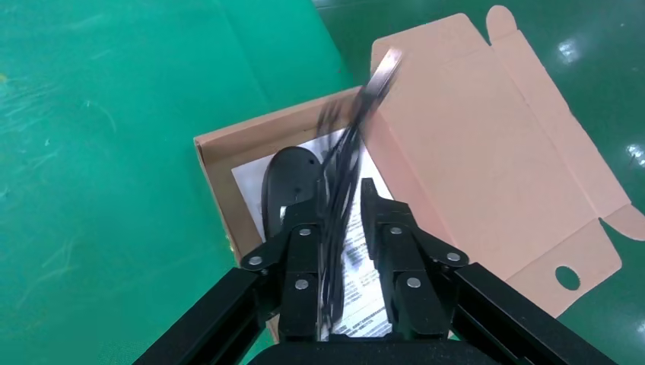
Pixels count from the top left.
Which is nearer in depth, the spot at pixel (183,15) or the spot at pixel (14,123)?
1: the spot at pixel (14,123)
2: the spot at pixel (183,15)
1
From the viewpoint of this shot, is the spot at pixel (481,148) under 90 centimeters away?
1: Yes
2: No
1
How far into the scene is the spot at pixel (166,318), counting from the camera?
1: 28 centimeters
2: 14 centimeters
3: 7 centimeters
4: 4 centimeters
1
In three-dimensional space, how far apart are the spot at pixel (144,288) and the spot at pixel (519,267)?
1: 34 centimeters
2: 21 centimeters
1
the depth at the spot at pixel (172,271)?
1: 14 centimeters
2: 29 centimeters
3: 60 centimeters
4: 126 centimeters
2
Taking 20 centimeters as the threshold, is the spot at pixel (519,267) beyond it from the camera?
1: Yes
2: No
1
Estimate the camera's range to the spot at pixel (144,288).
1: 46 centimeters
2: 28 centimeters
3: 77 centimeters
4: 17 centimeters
2
